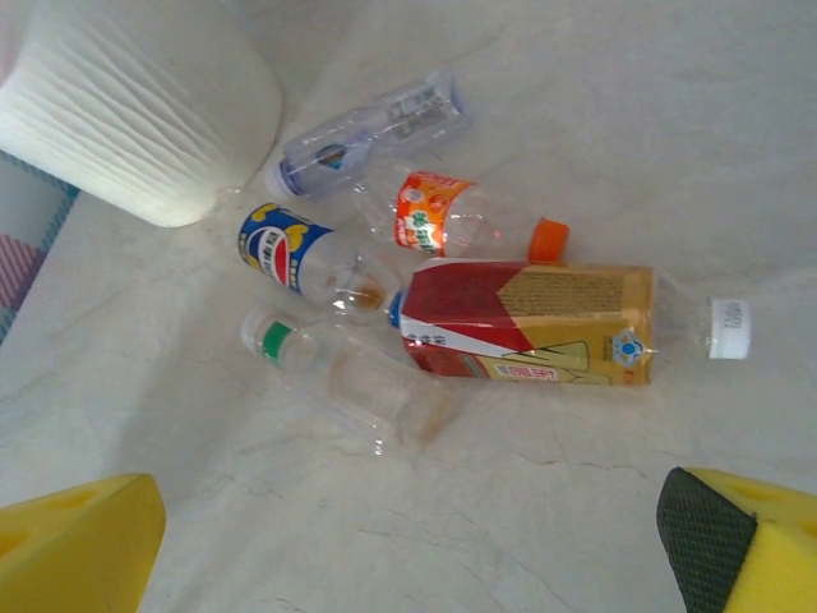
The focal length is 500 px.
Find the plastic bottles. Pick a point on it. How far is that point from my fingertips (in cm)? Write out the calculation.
Where the fingertips would meet: pixel (410, 497), depth ≈ 9.3 cm
Plastic bottles: pixel (511, 327), depth ≈ 27.2 cm
Forward = object depth - fingertip depth = 27.2 - 9.3 = 17.9 cm
Right of the fingertips ≈ 5.7 cm
Down from the fingertips ≈ -2.5 cm
Distance = √(forward² + right² + down²) = √(17.9² + 5.7² + (-2.5)²) = 19.0 cm
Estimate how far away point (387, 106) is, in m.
0.39
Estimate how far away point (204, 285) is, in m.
0.49
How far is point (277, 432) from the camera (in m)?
0.39
